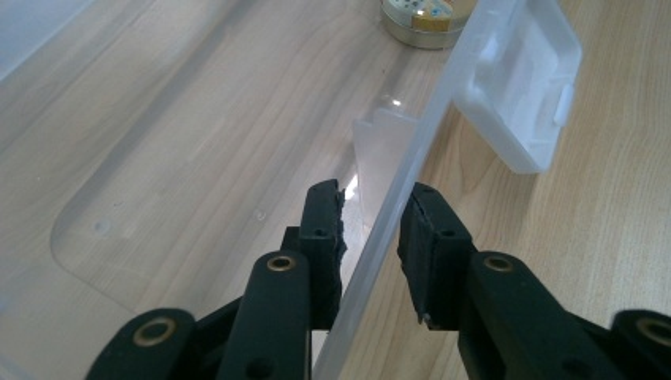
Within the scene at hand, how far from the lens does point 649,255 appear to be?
0.168 meters

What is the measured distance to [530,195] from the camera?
0.184 m

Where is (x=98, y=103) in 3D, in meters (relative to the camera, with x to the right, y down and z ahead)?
(-0.162, -0.059, 0.232)

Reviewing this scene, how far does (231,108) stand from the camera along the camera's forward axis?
22.2 cm

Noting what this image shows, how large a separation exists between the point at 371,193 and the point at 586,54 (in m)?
0.171

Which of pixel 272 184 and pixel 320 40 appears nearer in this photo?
pixel 272 184

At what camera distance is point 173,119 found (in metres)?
0.222

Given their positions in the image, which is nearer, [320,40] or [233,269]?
[233,269]

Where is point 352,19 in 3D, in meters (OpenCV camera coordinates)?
(0.012, -0.123, 0.246)

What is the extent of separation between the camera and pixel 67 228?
0.641ft

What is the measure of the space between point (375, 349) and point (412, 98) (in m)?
0.145

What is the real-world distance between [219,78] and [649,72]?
10.78 inches

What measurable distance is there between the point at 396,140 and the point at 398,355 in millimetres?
113

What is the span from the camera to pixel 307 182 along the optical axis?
197mm

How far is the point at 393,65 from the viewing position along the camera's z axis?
226 millimetres

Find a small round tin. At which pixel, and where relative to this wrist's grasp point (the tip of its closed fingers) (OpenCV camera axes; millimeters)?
(428,19), offset (47, -112, 95)

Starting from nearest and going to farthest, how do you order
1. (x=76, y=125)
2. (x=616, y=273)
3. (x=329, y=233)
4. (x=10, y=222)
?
(x=329, y=233), (x=616, y=273), (x=10, y=222), (x=76, y=125)

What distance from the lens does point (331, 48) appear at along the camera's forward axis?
23.7 centimetres
